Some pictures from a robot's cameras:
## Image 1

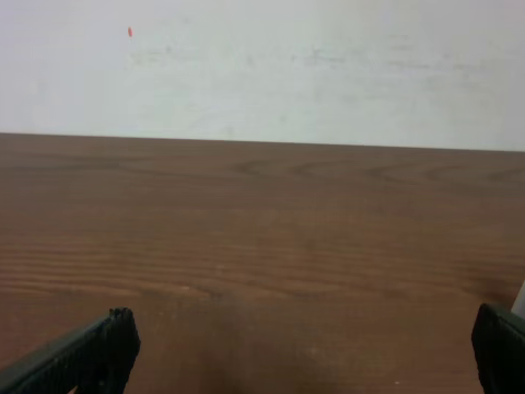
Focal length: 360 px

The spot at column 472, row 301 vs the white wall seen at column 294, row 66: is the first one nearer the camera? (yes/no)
Yes.
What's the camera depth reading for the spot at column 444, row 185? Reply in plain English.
19.4 in, roughly.
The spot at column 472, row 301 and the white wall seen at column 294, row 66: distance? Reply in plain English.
approx 16.1 in
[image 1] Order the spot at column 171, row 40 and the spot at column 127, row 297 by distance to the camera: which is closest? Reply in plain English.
I'd say the spot at column 127, row 297.
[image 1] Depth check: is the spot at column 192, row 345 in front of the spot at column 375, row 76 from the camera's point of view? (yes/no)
Yes.
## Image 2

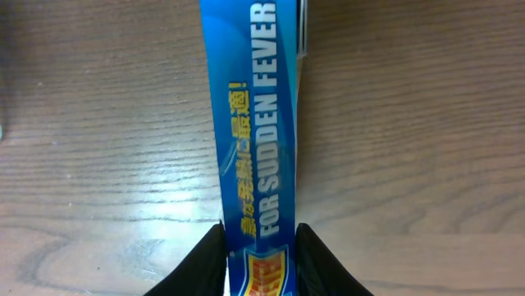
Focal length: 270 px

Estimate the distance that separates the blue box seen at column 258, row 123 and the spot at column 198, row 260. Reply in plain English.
Somewhere around 1.5 in.
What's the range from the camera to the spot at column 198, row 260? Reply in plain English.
Somewhere near 2.6 in.
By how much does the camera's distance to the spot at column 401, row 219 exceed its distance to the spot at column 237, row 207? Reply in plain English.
It's 4.3 in farther away.
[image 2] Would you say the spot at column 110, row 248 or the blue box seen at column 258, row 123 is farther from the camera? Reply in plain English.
My answer is the spot at column 110, row 248.
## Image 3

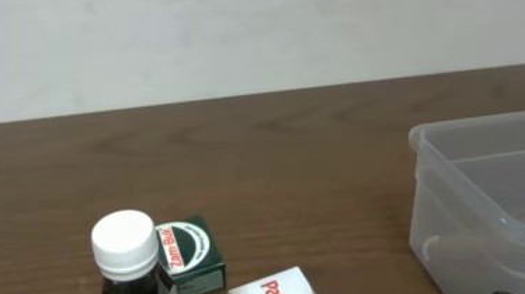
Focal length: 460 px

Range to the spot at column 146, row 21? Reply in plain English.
22.0 in, roughly.
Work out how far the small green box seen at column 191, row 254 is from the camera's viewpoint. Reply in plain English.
Its depth is about 12.5 in.
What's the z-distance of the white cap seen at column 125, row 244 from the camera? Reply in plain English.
Roughly 7.9 in from the viewpoint.
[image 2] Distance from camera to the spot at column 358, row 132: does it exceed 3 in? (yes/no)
Yes.
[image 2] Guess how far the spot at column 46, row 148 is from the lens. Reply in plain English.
7.3 in from the camera.
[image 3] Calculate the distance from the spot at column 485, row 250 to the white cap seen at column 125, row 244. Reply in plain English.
Roughly 7.9 in.
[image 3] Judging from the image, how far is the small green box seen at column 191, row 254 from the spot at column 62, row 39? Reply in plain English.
Approximately 14.1 in.
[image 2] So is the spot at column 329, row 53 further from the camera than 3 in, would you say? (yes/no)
Yes.
